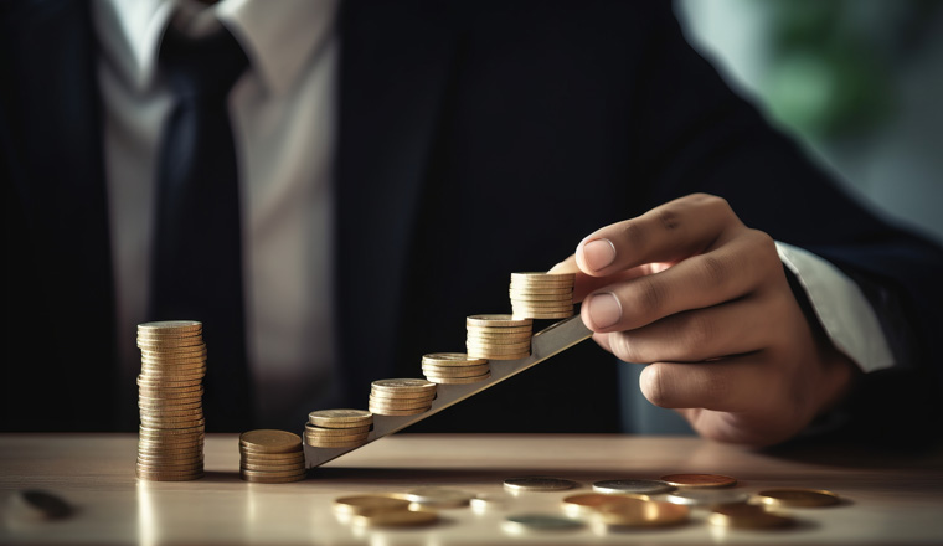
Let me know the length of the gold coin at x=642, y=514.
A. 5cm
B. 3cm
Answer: B.
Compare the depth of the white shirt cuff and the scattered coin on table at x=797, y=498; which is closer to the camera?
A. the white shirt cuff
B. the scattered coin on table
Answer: B.
